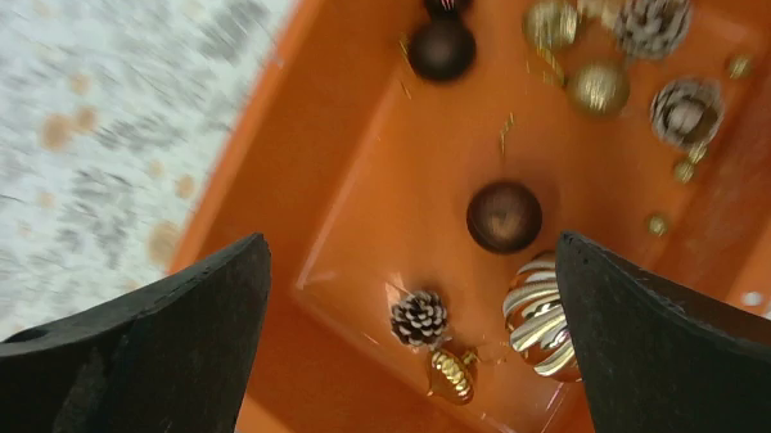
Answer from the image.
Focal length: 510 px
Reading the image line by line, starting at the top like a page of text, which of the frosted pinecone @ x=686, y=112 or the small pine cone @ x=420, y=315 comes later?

the small pine cone

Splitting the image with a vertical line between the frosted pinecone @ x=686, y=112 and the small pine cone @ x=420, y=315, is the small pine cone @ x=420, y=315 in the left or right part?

left

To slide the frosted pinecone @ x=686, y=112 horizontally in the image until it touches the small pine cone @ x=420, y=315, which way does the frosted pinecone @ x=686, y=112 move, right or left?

left

